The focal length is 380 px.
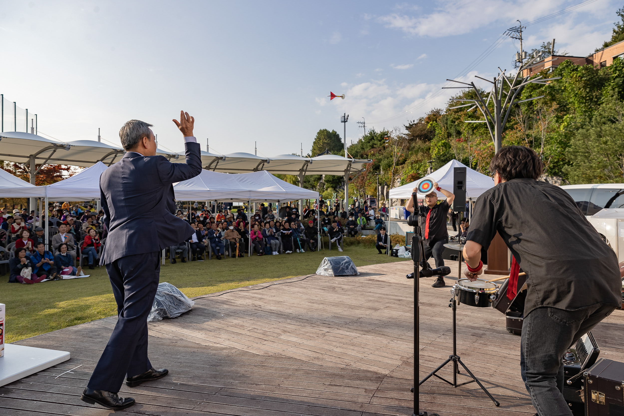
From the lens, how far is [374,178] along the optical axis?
40.6m

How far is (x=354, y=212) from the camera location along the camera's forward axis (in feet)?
70.8

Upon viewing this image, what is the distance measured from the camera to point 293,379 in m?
2.87

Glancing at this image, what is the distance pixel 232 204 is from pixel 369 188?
578 inches

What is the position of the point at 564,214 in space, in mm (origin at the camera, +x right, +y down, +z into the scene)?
(1168, 30, 1744)

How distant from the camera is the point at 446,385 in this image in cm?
278

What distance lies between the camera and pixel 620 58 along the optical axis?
26.3 metres

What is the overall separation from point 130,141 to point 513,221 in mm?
2402

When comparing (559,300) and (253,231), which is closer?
(559,300)

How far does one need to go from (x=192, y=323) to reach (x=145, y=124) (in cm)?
260

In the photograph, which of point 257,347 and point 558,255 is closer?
point 558,255

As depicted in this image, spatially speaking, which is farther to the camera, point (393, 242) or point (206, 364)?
point (393, 242)

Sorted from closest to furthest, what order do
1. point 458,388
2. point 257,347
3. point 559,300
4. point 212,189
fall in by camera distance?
1. point 559,300
2. point 458,388
3. point 257,347
4. point 212,189

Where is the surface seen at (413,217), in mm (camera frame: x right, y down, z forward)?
(751, 70, 2787)

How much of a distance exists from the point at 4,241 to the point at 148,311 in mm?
10199

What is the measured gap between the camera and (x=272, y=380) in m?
2.86

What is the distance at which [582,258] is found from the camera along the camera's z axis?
1.67 meters

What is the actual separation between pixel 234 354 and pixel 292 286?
310 centimetres

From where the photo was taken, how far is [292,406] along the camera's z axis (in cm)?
245

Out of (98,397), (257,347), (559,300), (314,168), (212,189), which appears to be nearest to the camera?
(559,300)

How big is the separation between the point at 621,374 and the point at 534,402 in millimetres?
656

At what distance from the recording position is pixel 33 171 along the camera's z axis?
15.1m

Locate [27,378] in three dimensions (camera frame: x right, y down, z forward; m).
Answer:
(-2.17, 1.30, 2.88)
